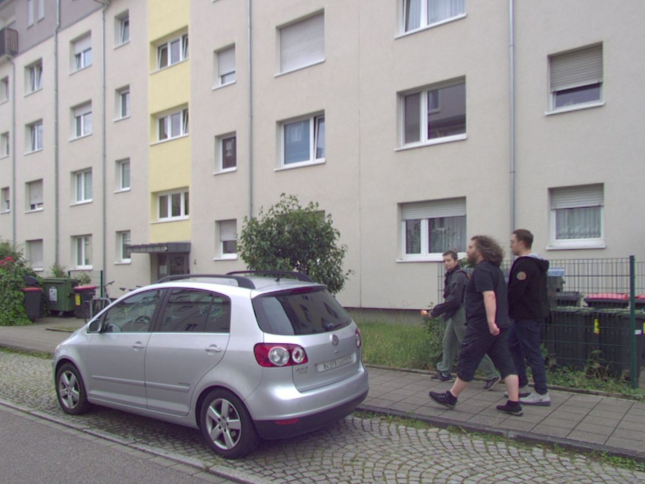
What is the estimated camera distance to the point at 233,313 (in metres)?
4.84

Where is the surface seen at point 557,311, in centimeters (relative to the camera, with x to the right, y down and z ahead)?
(242, 71, 600)

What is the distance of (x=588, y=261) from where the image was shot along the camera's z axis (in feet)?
37.7

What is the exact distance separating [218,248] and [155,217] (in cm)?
362

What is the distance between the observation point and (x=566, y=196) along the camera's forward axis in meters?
12.0

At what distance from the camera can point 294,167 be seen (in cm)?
1592

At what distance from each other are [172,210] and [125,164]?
3.43m

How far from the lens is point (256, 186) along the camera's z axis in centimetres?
1674

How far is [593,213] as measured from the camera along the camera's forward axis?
1185 cm

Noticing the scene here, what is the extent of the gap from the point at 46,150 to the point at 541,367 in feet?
79.4

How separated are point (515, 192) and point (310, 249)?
14.8 feet

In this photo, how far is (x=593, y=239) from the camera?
11.7 metres

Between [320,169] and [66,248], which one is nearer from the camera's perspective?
[320,169]

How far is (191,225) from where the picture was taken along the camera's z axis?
1841cm

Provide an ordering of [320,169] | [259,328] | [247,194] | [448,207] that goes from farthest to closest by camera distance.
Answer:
[247,194] > [320,169] > [448,207] > [259,328]

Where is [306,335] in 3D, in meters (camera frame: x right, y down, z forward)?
(-0.14, 0.79, 4.78)

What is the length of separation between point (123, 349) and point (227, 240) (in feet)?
40.3

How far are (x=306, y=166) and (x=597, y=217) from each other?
7.27 metres

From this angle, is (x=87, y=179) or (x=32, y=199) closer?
(x=87, y=179)

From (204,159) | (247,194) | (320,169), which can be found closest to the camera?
(320,169)

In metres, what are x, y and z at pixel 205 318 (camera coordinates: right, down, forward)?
(-1.05, 0.67, 4.87)

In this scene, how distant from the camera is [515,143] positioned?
12394mm

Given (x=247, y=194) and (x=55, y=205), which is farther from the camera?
(x=55, y=205)
